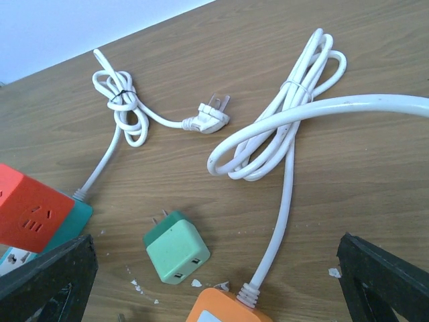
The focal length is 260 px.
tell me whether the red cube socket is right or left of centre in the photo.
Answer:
Left.
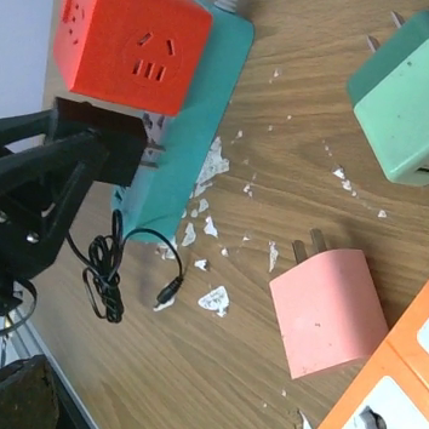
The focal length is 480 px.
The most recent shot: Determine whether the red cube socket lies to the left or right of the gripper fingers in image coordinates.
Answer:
Left.
